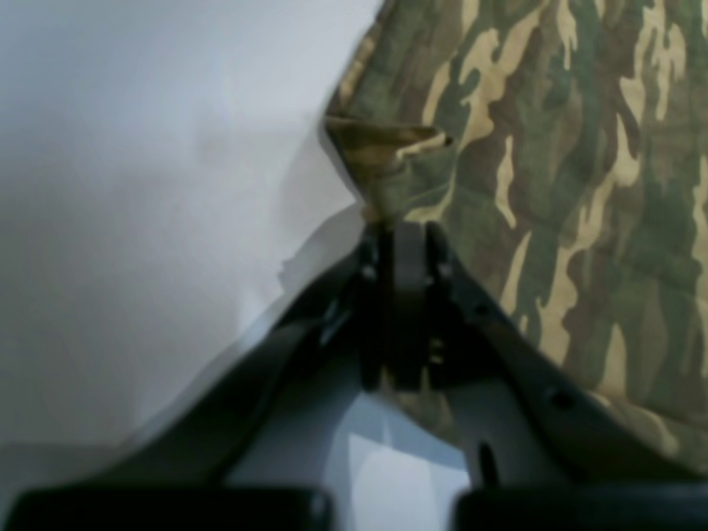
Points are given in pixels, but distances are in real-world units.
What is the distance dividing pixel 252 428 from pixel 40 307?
110 mm

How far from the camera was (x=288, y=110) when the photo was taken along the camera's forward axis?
16.1cm

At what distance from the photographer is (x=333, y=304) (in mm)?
86

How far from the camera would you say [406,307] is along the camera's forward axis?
0.097 meters

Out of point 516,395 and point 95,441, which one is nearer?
point 516,395

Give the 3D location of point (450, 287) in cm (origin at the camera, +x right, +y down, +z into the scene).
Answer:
(2.2, 0.5, 9.0)

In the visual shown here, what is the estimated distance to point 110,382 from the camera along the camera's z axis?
0.130 meters

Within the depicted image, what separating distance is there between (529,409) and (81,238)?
0.470 feet

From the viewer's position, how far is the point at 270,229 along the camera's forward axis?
150 millimetres

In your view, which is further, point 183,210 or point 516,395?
point 183,210

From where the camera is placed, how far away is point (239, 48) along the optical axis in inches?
6.49

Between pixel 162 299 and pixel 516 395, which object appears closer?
pixel 516 395

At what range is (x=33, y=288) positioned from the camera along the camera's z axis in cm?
13.4

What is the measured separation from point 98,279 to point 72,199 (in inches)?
1.14

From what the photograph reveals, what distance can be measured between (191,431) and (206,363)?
81 millimetres

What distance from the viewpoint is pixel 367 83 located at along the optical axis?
163 mm

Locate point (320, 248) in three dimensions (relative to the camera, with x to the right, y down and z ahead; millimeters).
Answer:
(-12, -6, 150)

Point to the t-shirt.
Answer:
(584, 184)
